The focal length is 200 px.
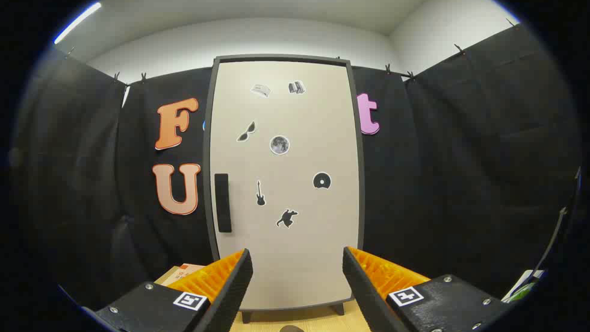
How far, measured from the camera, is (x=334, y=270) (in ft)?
1.192

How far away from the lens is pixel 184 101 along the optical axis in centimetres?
86.8

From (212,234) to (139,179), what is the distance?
2.776 feet

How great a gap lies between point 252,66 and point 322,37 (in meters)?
1.352

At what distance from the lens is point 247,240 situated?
33.9 cm

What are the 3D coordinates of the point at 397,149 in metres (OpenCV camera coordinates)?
(0.630, -0.121, 1.095)

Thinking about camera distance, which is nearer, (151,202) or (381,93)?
(151,202)

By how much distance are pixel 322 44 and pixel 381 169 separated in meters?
1.160

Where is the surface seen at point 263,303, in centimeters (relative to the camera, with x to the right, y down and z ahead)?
(-6.8, 35.4, 33.5)

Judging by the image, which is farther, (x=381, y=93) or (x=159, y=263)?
(x=381, y=93)

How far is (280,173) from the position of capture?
35.7 centimetres

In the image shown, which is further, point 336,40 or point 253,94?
point 336,40

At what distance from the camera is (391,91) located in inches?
43.55

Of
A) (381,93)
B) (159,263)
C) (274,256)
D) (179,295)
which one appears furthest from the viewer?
(381,93)

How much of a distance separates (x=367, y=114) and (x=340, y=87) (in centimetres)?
78.1

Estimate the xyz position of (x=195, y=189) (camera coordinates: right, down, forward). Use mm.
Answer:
(-479, 128, 861)

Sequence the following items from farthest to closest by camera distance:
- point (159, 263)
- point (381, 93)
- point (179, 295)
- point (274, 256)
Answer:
point (381, 93)
point (159, 263)
point (274, 256)
point (179, 295)

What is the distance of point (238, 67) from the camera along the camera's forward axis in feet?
1.156

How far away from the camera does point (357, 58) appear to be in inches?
50.86

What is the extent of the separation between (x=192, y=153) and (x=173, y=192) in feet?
0.803

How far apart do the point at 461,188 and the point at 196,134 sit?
54.24 inches

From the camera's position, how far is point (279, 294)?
13.45 inches

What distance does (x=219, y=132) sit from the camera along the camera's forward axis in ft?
1.128
